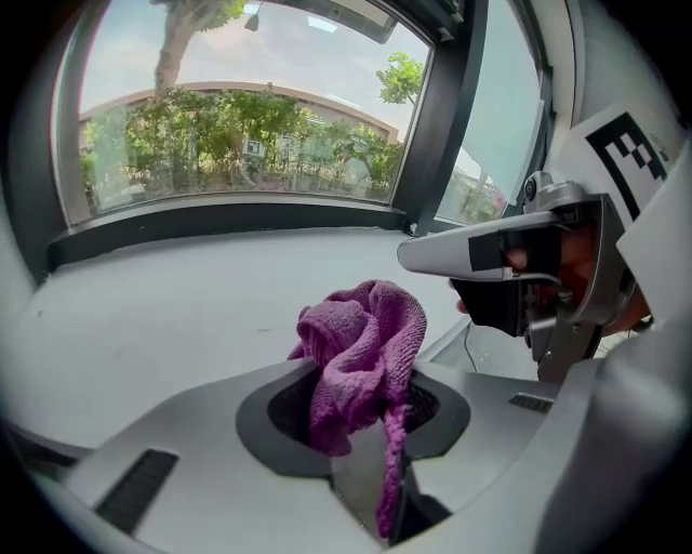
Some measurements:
Given the surface at x=348, y=221 and the purple cloth at x=362, y=335, the farther one from the lens is the surface at x=348, y=221.
Seen from the camera, the surface at x=493, y=258 lies at a depth of 6.9 centimeters.
The actual distance between the purple cloth at x=362, y=335 and the surface at x=274, y=377 is close to 5.2 centimeters.
